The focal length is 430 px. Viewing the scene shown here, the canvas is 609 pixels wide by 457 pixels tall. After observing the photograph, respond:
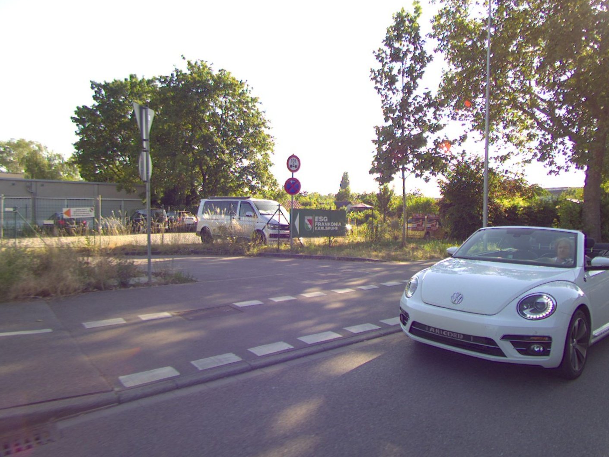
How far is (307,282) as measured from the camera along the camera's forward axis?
850 centimetres

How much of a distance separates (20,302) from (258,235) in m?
9.32

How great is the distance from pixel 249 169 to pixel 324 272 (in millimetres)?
30210

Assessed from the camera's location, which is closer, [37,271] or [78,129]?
[37,271]

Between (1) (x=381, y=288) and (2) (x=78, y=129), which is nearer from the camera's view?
(1) (x=381, y=288)

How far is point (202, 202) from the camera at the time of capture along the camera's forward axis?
18.7m

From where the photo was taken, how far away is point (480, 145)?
2433 cm

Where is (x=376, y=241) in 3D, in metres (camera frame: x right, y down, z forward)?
(2.95, 0.50, 17.58)

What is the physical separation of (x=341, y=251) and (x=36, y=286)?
9.06 meters

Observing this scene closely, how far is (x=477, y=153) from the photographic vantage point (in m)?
22.7

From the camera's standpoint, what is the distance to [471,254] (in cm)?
547

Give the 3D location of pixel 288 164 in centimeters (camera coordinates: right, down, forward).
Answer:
(-55, -208, 1452)

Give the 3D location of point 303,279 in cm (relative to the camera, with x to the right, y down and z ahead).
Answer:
(-3, 101, 883)

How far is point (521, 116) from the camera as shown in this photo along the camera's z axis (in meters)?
25.5

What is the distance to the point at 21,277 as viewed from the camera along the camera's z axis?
6460 millimetres

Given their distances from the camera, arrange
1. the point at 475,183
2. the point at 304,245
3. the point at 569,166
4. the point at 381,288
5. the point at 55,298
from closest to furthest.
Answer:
the point at 55,298 → the point at 381,288 → the point at 304,245 → the point at 569,166 → the point at 475,183

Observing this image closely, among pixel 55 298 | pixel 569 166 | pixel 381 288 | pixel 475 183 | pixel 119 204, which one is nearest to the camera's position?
pixel 55 298

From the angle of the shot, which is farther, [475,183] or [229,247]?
[475,183]

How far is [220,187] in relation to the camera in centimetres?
3806

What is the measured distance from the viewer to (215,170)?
3669 cm

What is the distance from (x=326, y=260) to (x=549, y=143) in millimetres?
13017

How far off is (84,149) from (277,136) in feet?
76.1

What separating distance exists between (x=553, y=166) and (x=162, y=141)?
102ft
